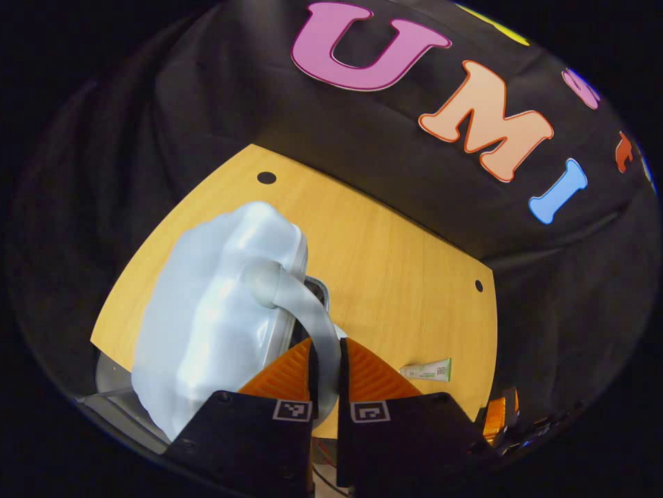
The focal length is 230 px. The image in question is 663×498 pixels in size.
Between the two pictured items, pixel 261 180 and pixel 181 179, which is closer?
pixel 261 180

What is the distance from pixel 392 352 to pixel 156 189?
1.053 meters

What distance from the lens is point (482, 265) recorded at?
2.523ft

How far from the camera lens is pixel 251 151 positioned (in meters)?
0.615

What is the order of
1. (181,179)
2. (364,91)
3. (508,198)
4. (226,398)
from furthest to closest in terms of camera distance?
(181,179), (508,198), (364,91), (226,398)

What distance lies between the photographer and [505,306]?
2.353 ft

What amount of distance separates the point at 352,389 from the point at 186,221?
1.636ft

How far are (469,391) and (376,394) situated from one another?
2.024 ft

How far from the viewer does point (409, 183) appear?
590 mm

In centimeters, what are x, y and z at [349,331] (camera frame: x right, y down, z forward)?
(3.7, 19.9, 44.0)

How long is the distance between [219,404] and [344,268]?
1.547 feet

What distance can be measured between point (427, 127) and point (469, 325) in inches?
26.18

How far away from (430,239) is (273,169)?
57.4 centimetres

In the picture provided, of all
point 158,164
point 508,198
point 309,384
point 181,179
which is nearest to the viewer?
point 309,384

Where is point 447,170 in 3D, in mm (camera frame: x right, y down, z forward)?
(315, -244, 510)

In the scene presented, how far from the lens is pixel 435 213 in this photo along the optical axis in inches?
25.35

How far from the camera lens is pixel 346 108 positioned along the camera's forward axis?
0.435m

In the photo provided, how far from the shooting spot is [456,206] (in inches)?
23.29

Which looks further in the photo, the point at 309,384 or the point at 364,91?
the point at 364,91

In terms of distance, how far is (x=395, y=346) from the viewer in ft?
1.518

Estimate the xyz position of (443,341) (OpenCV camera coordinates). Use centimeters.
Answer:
(31.2, 29.0, 50.8)

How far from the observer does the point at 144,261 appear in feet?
1.095

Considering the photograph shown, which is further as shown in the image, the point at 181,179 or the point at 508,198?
the point at 181,179
